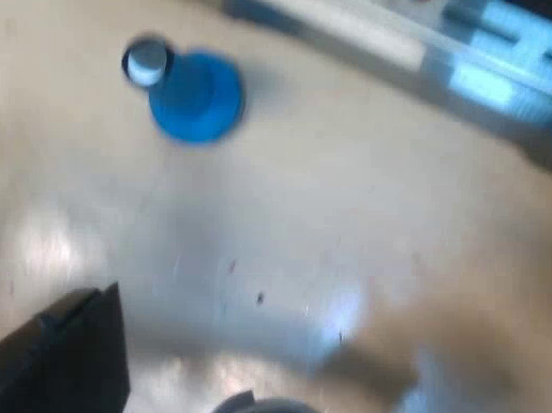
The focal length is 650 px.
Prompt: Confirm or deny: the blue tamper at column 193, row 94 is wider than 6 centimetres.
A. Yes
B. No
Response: B

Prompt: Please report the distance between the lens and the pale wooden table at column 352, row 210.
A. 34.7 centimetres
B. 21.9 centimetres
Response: A

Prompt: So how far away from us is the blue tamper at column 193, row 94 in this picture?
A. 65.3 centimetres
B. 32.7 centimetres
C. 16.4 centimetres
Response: B

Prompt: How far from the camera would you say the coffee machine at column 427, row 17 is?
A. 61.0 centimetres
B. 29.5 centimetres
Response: B

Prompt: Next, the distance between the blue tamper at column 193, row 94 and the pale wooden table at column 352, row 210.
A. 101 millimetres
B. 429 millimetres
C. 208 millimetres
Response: A

